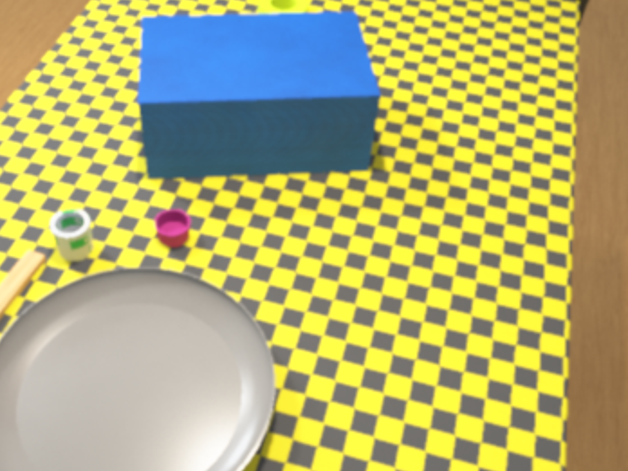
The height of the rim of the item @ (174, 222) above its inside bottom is 1.4 cm.
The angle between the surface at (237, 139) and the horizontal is 90 degrees.
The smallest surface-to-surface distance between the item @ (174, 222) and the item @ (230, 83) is 5.8 cm.
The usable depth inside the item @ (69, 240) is 3.1 cm.
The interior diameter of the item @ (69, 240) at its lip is 2.6 cm.
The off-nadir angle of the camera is 42 degrees.
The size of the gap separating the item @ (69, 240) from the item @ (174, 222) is 5.5 cm.
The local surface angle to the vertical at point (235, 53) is 90 degrees.
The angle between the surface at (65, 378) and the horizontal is 0 degrees.
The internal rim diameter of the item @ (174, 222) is 2.9 cm.
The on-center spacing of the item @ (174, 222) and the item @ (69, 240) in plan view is 8.7 cm.
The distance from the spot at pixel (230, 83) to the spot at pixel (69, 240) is 20.1 cm.
